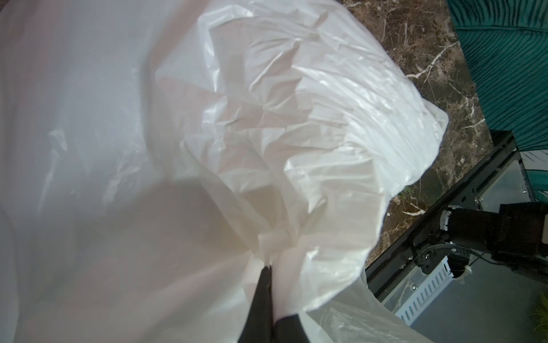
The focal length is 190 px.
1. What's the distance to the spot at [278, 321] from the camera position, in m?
The spot at [278, 321] sits about 0.063 m away.
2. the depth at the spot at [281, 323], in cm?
Depth: 6.2 cm.
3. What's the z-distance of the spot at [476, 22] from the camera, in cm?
Roughly 43.3 cm from the viewpoint.
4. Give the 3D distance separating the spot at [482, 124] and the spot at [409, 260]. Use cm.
It comes to 34.3 cm.
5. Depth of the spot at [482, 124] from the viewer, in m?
0.425 m or so.
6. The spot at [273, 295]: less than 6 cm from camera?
no
